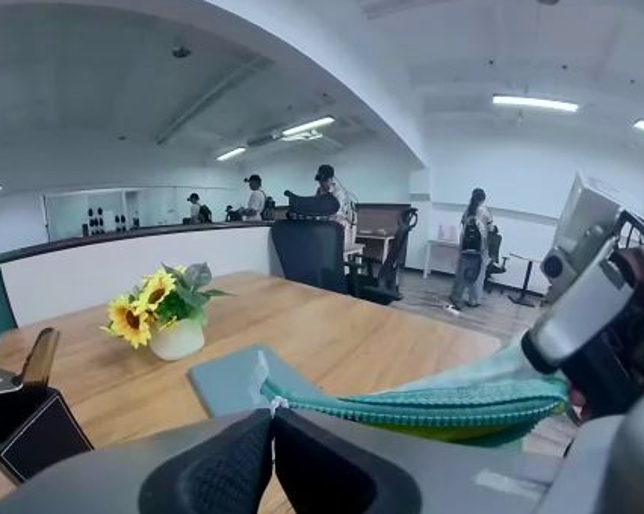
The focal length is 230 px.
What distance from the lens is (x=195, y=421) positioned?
0.713ft

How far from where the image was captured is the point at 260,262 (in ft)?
3.663

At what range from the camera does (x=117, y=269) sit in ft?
1.852

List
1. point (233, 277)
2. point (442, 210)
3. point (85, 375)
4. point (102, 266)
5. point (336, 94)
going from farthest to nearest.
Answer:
point (442, 210)
point (336, 94)
point (233, 277)
point (102, 266)
point (85, 375)

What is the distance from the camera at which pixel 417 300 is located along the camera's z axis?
10.438 feet

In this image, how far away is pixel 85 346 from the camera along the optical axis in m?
0.305

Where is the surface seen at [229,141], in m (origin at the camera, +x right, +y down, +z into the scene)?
(-2.275, -3.092, 5.424)

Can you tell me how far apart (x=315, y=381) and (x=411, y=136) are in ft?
13.706

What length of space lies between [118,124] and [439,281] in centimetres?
690.0

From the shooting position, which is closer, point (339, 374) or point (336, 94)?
point (339, 374)

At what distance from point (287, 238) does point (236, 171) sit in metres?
5.632

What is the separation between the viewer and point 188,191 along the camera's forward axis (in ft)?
17.774

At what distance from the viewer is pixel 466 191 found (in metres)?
4.047

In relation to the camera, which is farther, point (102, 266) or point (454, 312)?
point (454, 312)

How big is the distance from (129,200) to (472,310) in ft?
23.657

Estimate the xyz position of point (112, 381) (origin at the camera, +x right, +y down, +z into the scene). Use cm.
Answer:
(-34.3, 19.9, 24.2)

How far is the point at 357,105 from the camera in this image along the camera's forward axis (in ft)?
7.841

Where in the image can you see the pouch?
[443,404]
